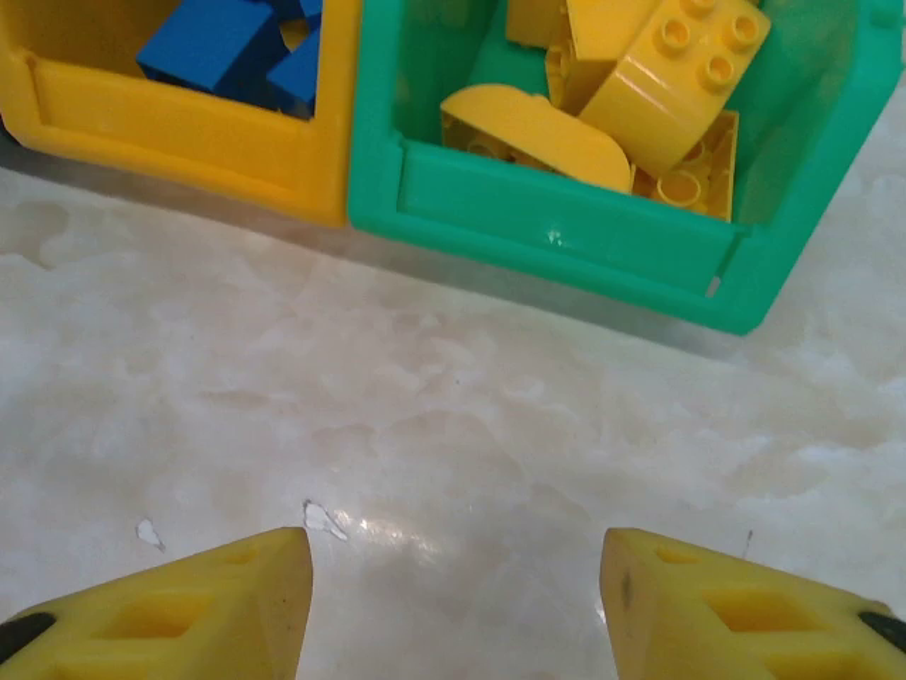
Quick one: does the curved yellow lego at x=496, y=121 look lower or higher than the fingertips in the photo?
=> higher
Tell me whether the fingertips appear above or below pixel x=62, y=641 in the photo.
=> above
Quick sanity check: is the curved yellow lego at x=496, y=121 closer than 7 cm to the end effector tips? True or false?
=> false
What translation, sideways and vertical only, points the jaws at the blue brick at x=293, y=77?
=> 5.2 cm left and 7.3 cm up
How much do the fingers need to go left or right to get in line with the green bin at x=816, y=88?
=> 8.7 cm right
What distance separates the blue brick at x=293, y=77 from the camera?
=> about 18.0 cm
